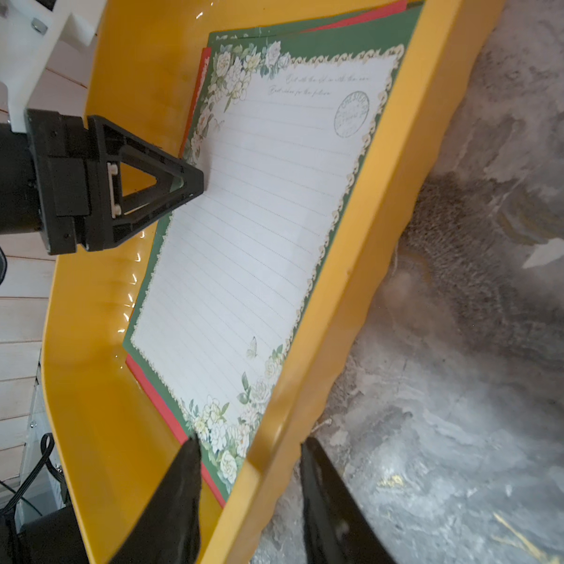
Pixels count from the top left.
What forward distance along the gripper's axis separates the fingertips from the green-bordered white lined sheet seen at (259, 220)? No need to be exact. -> around 0.12 m
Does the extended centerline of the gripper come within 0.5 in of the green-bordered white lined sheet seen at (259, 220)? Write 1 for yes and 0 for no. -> 0
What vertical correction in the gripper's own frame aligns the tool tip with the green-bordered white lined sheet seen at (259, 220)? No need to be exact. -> 0.03 m up
